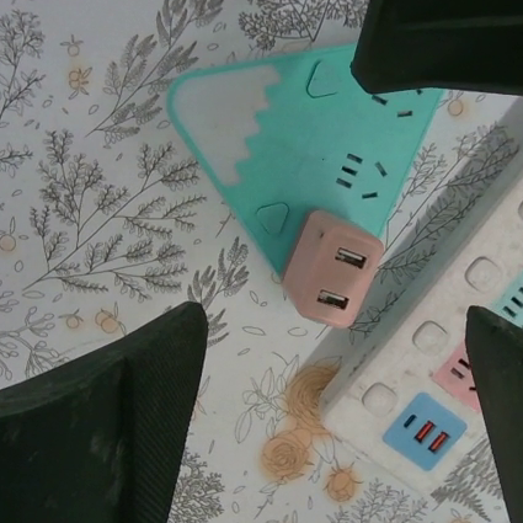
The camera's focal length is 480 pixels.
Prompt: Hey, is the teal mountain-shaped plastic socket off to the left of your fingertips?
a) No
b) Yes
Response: b)

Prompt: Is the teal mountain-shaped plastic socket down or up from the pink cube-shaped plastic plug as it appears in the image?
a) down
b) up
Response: b)

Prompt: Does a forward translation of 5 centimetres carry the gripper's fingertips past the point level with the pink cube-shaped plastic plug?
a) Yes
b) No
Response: a)

